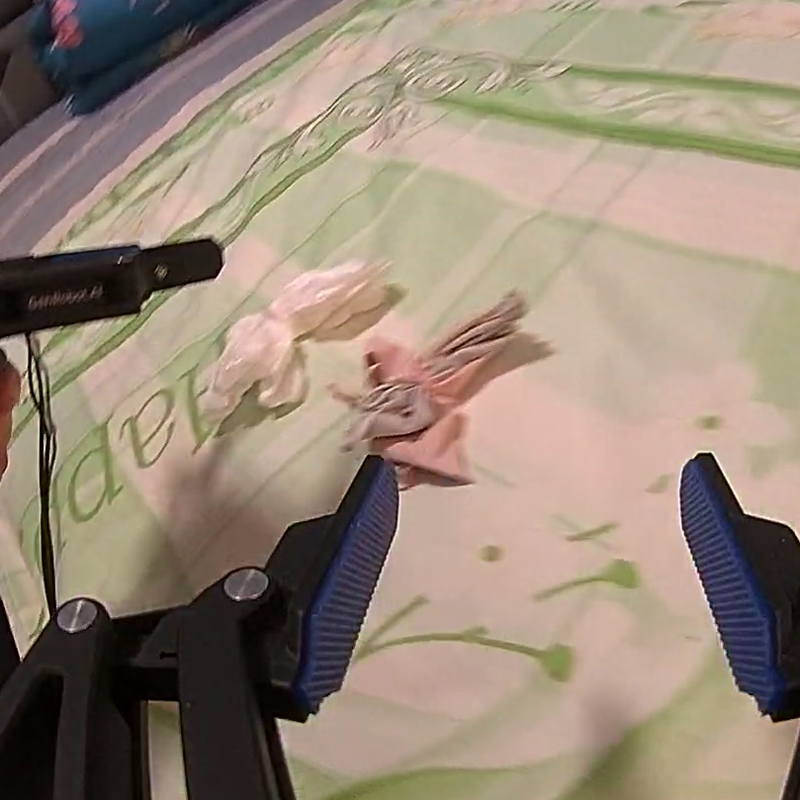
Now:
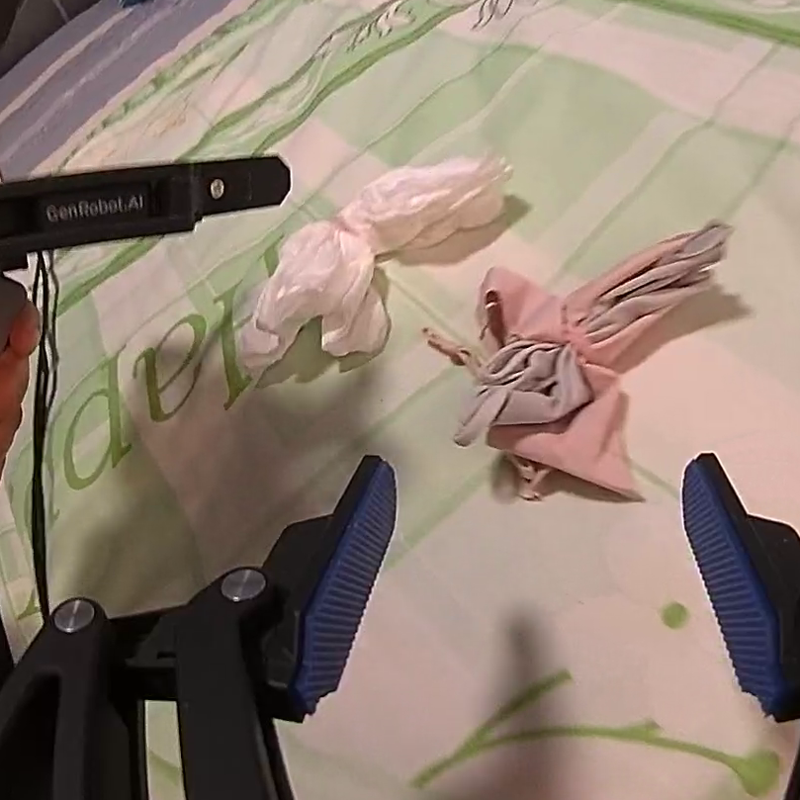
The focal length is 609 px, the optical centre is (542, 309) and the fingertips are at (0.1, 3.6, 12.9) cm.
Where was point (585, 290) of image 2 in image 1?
[433, 346]
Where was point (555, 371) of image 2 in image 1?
[412, 402]
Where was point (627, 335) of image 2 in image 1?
[463, 374]
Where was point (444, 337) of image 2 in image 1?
[345, 389]
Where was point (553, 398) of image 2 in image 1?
[409, 419]
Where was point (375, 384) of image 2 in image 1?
[298, 425]
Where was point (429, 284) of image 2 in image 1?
[334, 354]
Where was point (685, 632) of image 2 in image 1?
[500, 565]
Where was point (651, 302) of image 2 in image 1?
[476, 350]
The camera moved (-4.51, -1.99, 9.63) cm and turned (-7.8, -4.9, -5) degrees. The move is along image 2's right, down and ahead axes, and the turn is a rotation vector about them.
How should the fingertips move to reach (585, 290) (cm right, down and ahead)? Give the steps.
In image 1: (433, 346)
Lens distortion: small
Corrected for the turn = (433, 346) rotated by (7.8, 4.9, 5) degrees = (487, 256)
Disparity in x = 487 - 585 = -98 px
Pixels from centre = 487 - 542 = -55 px
Depth = (focal length × move right - pixels from centre × move ahead) / disparity = (609 × (-4.51) - (-55) × 9.63) / (-98) = (-2746.59 - (-529.65)) / (-98) = -2216.94 / (-98) = 22.6 cm
Right of the camera = (x - centre x) × depth / focal length = (585 - 542) × 22.6 / 609 = 1.6 cm
Down from the camera = (y - centre y) × depth / focal length = (290 - 309) × 22.6 / 609 = -0.7 cm
From the fingertips = (right, down, depth) - fingertips = (1.6, -0.7, 22.6) - (0.1, 3.6, 12.9) = (1.5, -4.3, 9.7) cm
Between the fingers? no
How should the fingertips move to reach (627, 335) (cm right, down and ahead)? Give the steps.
In image 1: (463, 374)
Lens distortion: small
Corrected for the turn = (463, 374) rotated by (7.8, 4.9, 5) degrees = (514, 286)
Disparity in x = 514 - 627 = -113 px
Pixels from centre = 514 - 542 = -28 px
Depth = (focal length × move right - pixels from centre × move ahead) / disparity = (609 × (-4.51) - (-28) × 9.63) / (-113) = (-2746.59 - (-269.64)) / (-113) = -2476.95 / (-113) = 21.9 cm
Right of the camera = (x - centre x) × depth / focal length = (627 - 542) × 21.9 / 609 = 3.1 cm
Down from the camera = (y - centre y) × depth / focal length = (335 - 309) × 21.9 / 609 = 0.9 cm
From the fingertips = (right, down, depth) - fingertips = (3.1, 0.9, 21.9) - (0.1, 3.6, 12.9) = (3.0, -2.7, 9.0) cm
Between the fingers? no
